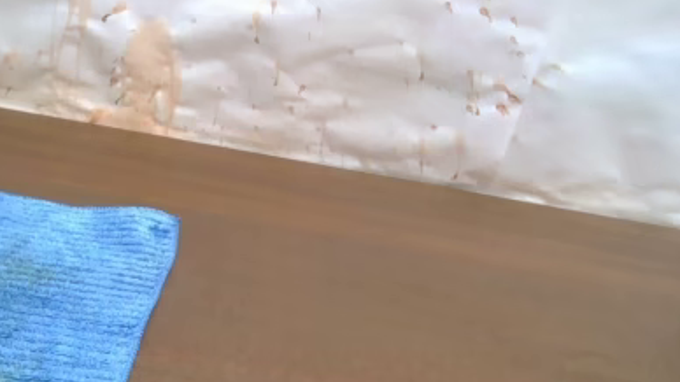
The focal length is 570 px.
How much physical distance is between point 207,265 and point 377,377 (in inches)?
5.77

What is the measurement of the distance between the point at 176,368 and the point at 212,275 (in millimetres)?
97

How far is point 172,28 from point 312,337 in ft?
1.169

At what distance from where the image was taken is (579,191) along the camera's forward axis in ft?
2.253

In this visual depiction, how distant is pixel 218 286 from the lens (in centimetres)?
39.5

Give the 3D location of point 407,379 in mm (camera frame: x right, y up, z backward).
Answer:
(41, -118, -364)

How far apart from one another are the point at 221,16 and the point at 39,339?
1.227 ft

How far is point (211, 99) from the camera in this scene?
0.595 meters

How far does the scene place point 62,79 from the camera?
0.570 m

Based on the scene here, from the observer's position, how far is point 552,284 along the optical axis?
520 mm

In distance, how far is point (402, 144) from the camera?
0.638 metres

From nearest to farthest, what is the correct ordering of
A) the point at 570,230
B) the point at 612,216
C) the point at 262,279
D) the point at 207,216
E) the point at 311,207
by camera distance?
the point at 262,279, the point at 207,216, the point at 311,207, the point at 570,230, the point at 612,216

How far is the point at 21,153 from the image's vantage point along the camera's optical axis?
0.487 metres

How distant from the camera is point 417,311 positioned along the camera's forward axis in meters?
0.434

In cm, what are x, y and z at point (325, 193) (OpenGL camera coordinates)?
(-1.7, -0.3, -56.9)

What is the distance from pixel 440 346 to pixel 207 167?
0.285 metres

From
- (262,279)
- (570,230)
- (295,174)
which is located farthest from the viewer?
(570,230)

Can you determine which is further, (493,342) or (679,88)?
(679,88)

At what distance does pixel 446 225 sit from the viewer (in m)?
0.574

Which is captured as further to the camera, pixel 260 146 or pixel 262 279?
pixel 260 146

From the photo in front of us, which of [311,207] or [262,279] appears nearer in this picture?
[262,279]

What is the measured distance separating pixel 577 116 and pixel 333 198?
0.279 meters

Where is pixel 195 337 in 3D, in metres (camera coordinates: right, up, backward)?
(-0.090, -0.092, -0.343)
